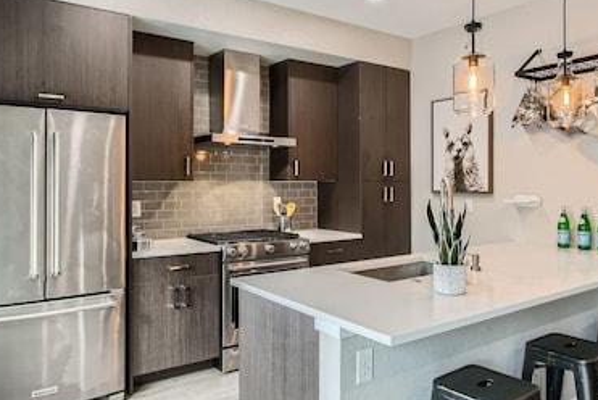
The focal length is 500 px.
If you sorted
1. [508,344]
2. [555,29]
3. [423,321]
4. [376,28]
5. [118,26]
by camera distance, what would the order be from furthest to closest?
[376,28] > [555,29] > [118,26] > [508,344] > [423,321]

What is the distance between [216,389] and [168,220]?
1.36m

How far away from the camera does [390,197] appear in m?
4.67

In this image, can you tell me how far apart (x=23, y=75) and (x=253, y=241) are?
1902mm

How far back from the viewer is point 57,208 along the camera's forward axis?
2.82 metres

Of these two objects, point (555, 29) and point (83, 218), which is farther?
point (555, 29)

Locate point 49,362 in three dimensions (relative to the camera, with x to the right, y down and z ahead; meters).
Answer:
(-1.42, 0.91, 2.87)

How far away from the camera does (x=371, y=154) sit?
450 cm

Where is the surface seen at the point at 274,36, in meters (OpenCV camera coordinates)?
(-0.19, -1.28, 3.80)

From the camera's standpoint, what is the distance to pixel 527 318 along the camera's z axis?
2.59m

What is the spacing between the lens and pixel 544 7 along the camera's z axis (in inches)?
144

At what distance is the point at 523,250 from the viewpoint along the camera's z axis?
336 cm

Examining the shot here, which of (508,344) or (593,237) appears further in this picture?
(593,237)

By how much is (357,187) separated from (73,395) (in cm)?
267

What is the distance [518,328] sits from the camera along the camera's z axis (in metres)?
2.53

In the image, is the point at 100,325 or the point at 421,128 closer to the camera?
the point at 100,325

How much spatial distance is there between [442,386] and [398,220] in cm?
283

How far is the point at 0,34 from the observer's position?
2.65 meters

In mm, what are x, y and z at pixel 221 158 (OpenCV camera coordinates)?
(-671, -361, 4271)

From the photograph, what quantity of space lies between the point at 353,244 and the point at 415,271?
63.5 inches

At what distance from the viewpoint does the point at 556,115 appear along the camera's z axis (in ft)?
11.1

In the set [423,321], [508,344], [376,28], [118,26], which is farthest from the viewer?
[376,28]

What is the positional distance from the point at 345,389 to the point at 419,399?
0.44m
